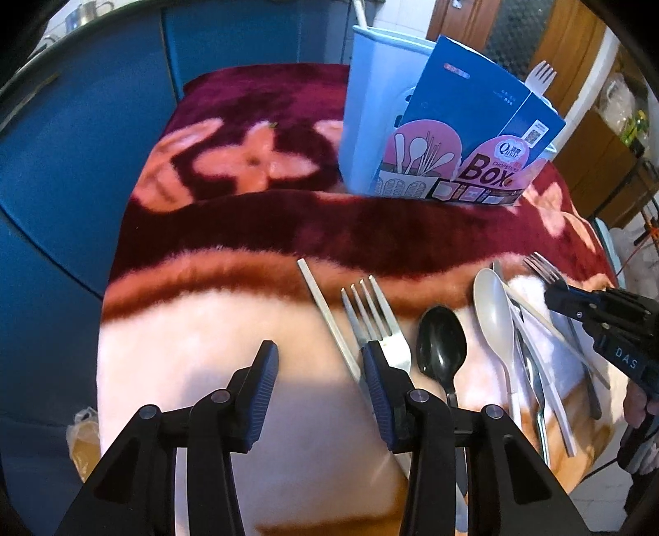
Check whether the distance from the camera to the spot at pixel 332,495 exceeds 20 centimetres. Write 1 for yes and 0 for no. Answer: 0
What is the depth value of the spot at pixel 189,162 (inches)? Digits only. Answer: 7.0
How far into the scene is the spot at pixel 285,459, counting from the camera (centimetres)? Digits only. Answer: 9.9
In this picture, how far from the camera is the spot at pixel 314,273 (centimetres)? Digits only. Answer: 13.8
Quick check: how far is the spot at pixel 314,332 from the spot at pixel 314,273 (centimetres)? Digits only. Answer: 3.2
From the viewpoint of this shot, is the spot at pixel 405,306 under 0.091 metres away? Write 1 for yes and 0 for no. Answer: 0
